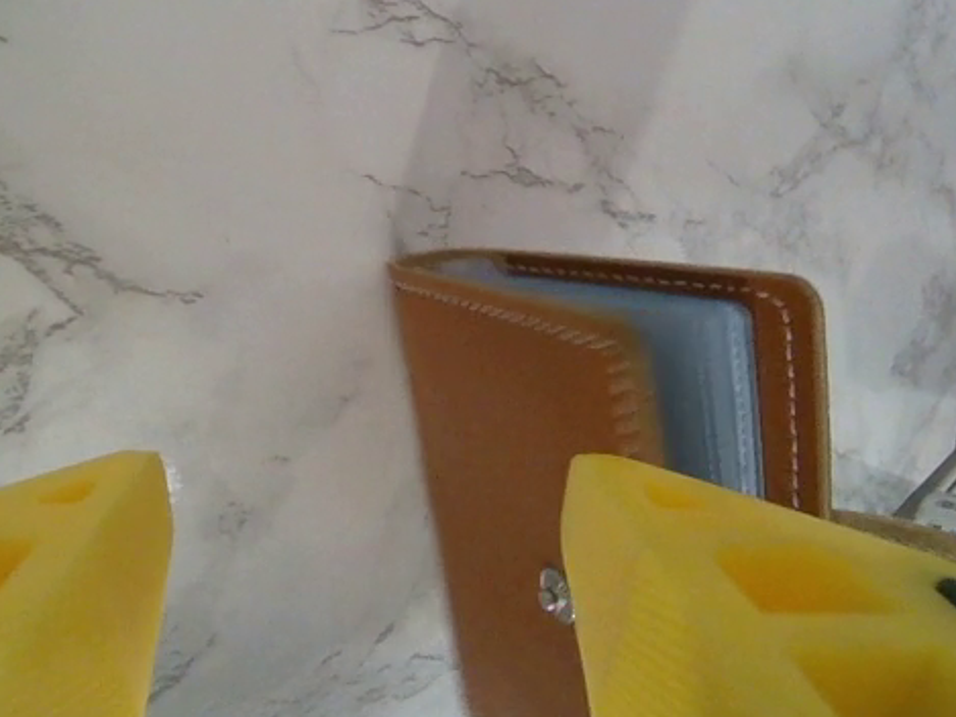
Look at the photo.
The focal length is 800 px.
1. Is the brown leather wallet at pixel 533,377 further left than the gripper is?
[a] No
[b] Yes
a
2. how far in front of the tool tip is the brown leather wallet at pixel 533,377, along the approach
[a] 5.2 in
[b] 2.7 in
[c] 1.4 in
c
